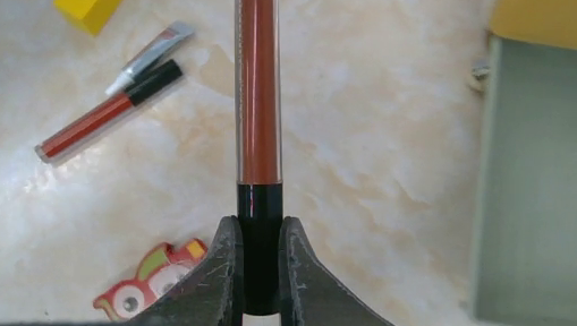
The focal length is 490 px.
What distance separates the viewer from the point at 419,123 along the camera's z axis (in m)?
0.33

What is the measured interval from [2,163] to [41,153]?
0.03m

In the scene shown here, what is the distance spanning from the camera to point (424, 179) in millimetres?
316

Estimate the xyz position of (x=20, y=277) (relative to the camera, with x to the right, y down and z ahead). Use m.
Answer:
(-0.162, 0.070, 0.293)

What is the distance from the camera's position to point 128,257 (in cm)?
29.9

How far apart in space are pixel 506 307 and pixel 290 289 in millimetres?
247

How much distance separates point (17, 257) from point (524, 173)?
1.049 feet

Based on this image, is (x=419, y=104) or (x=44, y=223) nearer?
(x=44, y=223)

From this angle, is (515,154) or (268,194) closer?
(268,194)

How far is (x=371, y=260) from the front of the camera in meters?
0.30

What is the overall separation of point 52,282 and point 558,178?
1.047 feet

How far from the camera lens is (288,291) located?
9.3cm

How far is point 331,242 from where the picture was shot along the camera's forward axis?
30.5 cm

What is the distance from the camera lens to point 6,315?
28.8cm

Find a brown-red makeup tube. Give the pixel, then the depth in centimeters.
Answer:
(257, 78), 13.4 centimeters

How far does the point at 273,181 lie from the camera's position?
0.439 ft

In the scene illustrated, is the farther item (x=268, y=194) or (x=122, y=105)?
(x=122, y=105)

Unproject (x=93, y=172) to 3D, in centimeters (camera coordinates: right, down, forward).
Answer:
(-12.4, 0.6, 31.0)
